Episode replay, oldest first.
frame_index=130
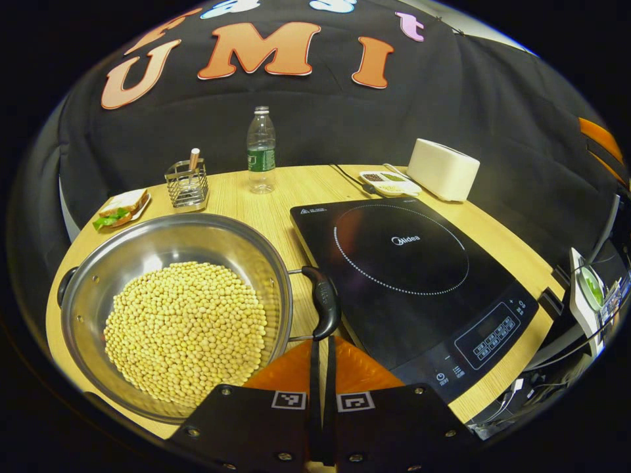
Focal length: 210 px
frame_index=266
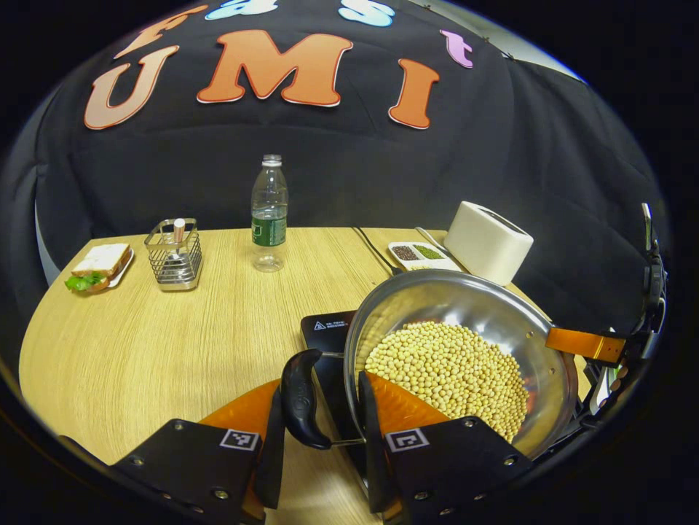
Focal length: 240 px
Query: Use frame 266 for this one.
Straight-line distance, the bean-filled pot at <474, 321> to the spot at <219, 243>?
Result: Around 0.518 m.
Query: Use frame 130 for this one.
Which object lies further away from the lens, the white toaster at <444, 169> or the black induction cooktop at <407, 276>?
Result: The white toaster.
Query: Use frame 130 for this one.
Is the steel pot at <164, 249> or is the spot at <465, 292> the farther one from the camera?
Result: The steel pot at <164, 249>.
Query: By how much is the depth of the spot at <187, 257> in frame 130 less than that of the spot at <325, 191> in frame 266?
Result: 0.396 m.
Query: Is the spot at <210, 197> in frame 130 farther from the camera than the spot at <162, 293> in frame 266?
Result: Yes.
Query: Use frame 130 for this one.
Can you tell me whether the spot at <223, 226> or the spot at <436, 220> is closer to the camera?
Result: The spot at <223, 226>.
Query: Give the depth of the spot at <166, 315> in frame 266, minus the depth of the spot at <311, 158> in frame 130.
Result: -0.459 m.
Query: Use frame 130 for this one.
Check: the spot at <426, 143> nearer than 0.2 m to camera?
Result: No.
